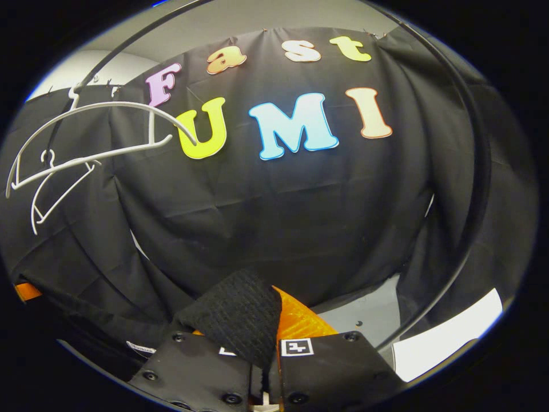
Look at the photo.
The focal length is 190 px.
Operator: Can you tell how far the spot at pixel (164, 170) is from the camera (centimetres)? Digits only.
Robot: 79.0
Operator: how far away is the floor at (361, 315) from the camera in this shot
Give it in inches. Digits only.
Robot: 35.3
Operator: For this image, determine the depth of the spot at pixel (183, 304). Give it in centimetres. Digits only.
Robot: 109.4
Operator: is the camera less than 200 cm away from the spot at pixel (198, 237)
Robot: Yes
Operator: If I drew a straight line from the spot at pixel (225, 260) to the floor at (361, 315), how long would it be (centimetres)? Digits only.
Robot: 97.9
